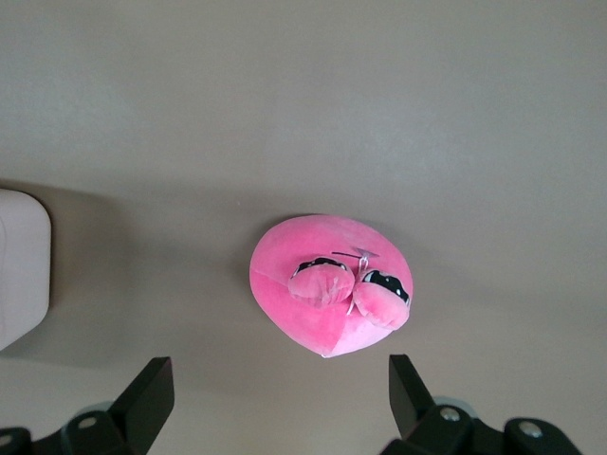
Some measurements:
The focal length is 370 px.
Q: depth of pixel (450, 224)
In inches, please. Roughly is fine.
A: 19 in, roughly.
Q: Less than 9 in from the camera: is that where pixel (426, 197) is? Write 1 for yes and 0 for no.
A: 0
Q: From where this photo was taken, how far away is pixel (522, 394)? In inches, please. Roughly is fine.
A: It's roughly 20 in from the lens.
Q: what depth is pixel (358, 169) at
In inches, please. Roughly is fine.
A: About 19 in from the camera.
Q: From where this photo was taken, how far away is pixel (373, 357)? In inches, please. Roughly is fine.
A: Close to 20 in.
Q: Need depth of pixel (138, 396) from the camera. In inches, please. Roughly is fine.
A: Depth: 5 in.
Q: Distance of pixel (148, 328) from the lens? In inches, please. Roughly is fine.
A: I'd estimate 20 in.
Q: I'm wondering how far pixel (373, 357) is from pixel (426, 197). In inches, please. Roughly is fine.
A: roughly 9 in
